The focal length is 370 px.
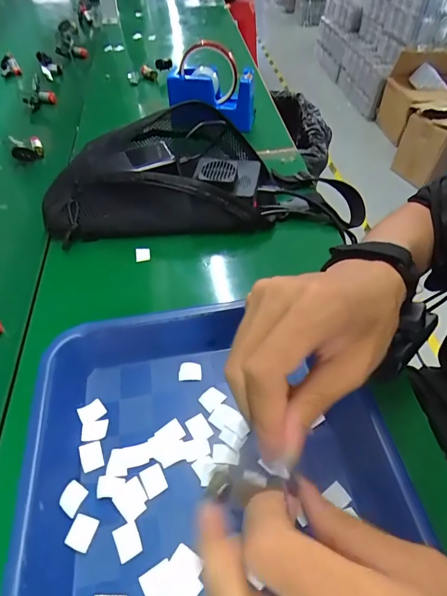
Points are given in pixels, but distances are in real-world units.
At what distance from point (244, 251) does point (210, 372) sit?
0.163m

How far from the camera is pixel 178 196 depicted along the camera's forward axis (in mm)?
422

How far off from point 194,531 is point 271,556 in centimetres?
16.1

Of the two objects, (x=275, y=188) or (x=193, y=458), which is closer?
(x=193, y=458)

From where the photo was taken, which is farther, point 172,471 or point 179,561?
point 172,471

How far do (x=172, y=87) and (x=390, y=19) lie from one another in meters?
2.278

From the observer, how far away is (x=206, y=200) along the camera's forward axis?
424 millimetres

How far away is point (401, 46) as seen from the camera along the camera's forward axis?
6.818 feet

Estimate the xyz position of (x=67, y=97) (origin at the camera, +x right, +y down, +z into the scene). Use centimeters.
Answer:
(-34.1, -43.7, 81.7)

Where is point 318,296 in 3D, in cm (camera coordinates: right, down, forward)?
(4.4, -0.1, 17.1)

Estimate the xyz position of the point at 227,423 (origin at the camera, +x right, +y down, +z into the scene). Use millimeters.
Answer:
(3, 100, 299)

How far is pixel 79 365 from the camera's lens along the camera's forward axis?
1.065 feet

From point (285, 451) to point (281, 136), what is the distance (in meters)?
0.650

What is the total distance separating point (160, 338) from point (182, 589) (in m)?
0.180

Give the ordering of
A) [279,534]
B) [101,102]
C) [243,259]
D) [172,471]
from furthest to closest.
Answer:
[101,102]
[243,259]
[172,471]
[279,534]

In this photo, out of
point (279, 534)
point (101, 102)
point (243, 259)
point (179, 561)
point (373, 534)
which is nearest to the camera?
point (279, 534)

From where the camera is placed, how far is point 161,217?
43.4 centimetres

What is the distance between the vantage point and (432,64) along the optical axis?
198.8cm

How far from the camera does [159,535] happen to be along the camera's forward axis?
0.252 meters

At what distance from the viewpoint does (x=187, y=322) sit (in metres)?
0.334

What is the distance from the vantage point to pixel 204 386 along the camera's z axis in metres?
0.321

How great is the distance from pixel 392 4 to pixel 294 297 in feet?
8.739

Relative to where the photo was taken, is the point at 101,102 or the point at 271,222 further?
the point at 101,102
